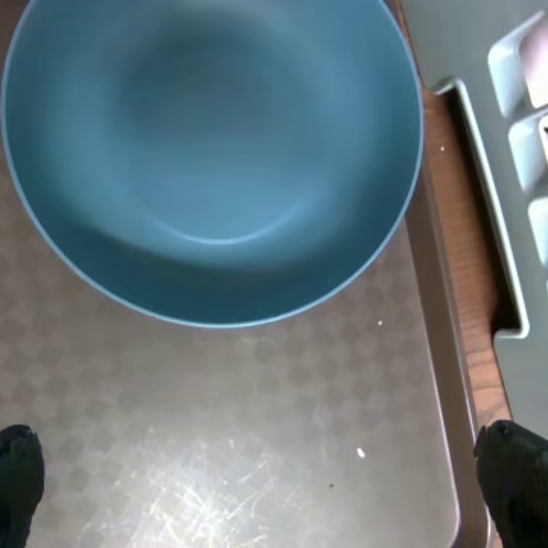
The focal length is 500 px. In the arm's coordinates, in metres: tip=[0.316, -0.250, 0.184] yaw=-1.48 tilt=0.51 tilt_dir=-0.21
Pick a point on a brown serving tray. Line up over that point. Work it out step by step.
Brown serving tray: pixel (274, 434)
Where the gripper would land: (199, 341)
Offset right in the picture ≈ 0.045 m
Offset up in the picture ≈ -0.054 m
Picture right, in the arm's axes = (cos(yaw), sin(yaw)) = (cos(-1.48), sin(-1.48)) = (0.091, -0.996)
Picture up, in the arm's axes = (-sin(yaw), cos(yaw)) = (0.996, 0.091)
Move = offset right × picture right + offset up × picture up = 0.045 × (0.091, -0.996) + (-0.054) × (0.996, 0.091) = (-0.050, -0.050) m
New position = tip + move = (0.316, -0.250) + (-0.050, -0.050) = (0.266, -0.300) m
Length of the move = √((-0.050)² + (-0.050)²) = 0.071 m
Lined up before moving (within 0.02 m)? 0.071 ≥ 0.02, so no
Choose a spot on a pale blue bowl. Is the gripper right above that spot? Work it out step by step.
Pale blue bowl: pixel (213, 116)
Where the gripper would land: (199, 341)
Offset right in the picture ≈ 0.007 m
Offset up in the picture ≈ 0.129 m
Picture right, in the arm's axes = (cos(yaw), sin(yaw)) = (cos(-1.48), sin(-1.48)) = (0.091, -0.996)
Picture up, in the arm's axes = (-sin(yaw), cos(yaw)) = (0.996, 0.091)
Move = offset right × picture right + offset up × picture up = 0.007 × (0.091, -0.996) + 0.129 × (0.996, 0.091) = (0.129, 0.005) m
New position = tip + move = (0.316, -0.250) + (0.129, 0.005) = (0.445, -0.245) m
Length of the move = √(0.129² + 0.005²) = 0.129 m
Lined up (within 0.02 m)? 0.129 ≥ 0.02, so no
